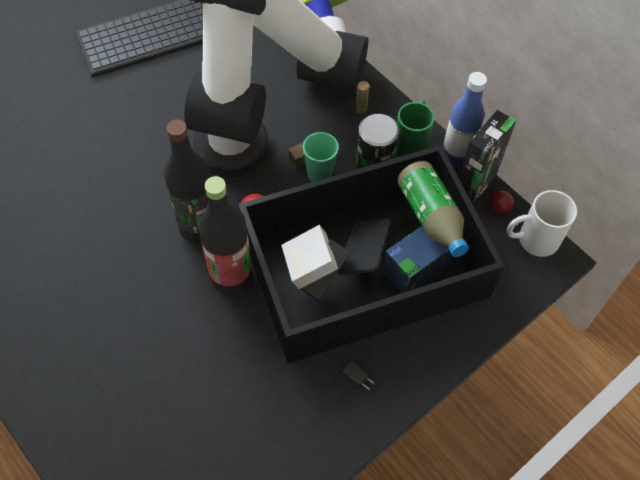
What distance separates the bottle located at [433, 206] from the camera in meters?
1.4 m
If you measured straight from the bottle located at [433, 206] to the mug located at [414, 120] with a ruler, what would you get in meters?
0.3 m
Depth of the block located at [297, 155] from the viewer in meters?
1.6 m
